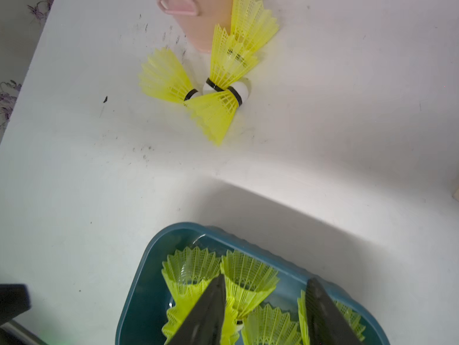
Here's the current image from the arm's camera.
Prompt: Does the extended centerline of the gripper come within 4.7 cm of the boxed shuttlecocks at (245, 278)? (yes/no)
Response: No.

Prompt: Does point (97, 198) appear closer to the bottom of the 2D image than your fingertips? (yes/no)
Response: No.

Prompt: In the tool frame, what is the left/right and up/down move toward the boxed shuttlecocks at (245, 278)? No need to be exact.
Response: Left: 2 cm, then down: 9 cm.

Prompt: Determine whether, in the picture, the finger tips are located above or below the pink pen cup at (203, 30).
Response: Below.

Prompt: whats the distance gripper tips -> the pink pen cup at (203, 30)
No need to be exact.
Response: 27 cm.

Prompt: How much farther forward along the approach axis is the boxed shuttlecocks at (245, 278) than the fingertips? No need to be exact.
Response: 8 cm.

